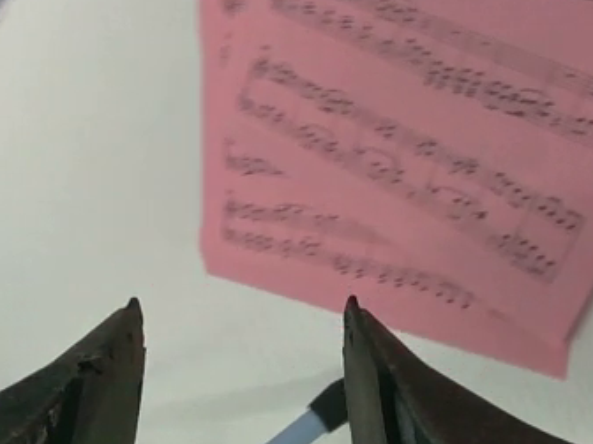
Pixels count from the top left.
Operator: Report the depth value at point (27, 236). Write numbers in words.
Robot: Fifty-five centimetres
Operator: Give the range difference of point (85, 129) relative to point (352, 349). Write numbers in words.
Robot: Thirty-four centimetres
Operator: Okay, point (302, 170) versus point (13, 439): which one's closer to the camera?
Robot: Point (13, 439)
